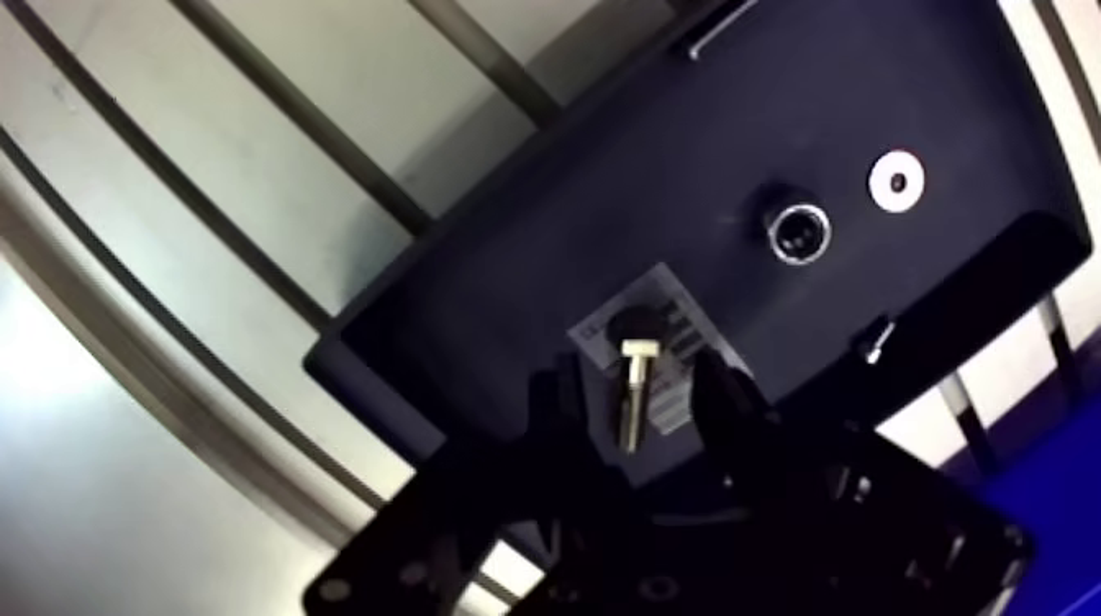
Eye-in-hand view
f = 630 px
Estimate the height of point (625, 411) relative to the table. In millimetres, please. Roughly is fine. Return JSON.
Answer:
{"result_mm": 17}
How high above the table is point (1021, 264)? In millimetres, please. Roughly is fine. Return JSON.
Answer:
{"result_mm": 19}
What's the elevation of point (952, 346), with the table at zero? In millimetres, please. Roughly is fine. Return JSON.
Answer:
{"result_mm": 26}
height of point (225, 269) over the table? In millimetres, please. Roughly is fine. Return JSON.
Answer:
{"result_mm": 0}
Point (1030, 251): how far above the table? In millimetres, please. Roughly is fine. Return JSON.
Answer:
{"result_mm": 18}
